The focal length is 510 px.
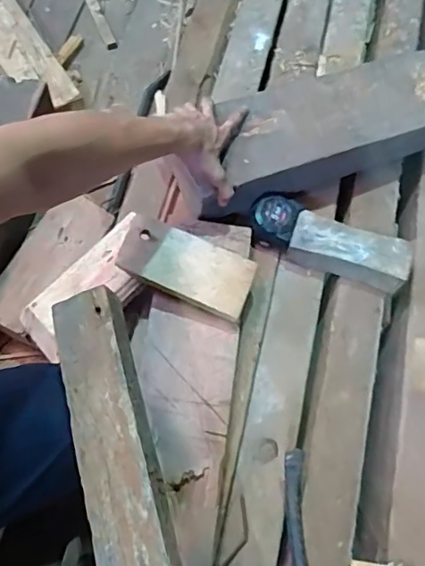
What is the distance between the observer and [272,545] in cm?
59.4

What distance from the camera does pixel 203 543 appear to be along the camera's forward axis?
0.560 m

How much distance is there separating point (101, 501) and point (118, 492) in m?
0.016

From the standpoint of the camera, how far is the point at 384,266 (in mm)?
706

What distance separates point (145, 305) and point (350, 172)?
0.377 m

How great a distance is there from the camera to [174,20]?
1.118 m

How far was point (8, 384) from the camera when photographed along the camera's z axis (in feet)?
1.639

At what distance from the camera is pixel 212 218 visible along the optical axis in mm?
727

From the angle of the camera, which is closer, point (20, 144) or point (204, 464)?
point (20, 144)

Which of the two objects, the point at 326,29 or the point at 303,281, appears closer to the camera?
the point at 303,281

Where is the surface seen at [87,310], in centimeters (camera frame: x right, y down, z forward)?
(-11.6, 2.5, 46.2)

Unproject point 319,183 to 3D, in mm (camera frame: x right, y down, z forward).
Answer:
(157, -150, 793)

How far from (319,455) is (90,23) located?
38.58 inches

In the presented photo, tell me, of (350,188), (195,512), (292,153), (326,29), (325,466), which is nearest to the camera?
(195,512)

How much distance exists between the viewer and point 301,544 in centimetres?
57.9

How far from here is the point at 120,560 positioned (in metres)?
0.384

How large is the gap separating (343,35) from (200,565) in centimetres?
90.9

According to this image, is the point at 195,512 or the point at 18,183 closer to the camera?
the point at 18,183

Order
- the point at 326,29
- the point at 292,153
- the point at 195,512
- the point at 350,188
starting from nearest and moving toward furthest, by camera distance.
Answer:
the point at 195,512 → the point at 292,153 → the point at 350,188 → the point at 326,29

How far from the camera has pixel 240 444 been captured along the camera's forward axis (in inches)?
24.78

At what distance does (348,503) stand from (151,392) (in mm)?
265

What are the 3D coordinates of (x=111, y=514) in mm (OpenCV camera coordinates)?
(-81, 182, 394)

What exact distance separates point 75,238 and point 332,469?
1.628 ft
